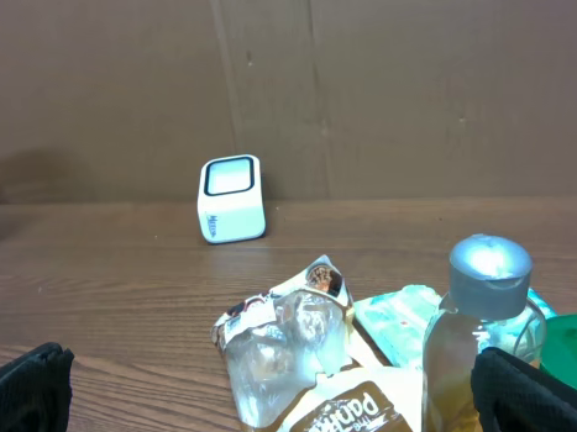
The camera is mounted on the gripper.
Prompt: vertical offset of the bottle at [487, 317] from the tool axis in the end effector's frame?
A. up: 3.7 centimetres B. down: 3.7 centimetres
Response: B. down: 3.7 centimetres

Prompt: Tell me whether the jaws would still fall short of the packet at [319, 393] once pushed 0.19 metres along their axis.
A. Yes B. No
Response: B. No

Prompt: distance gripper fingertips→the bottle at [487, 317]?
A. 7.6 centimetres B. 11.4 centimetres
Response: B. 11.4 centimetres

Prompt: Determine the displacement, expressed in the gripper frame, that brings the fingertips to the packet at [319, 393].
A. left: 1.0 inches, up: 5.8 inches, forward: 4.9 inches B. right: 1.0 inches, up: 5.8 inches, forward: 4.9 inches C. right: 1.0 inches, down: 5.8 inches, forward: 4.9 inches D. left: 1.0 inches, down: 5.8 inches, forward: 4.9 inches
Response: C. right: 1.0 inches, down: 5.8 inches, forward: 4.9 inches

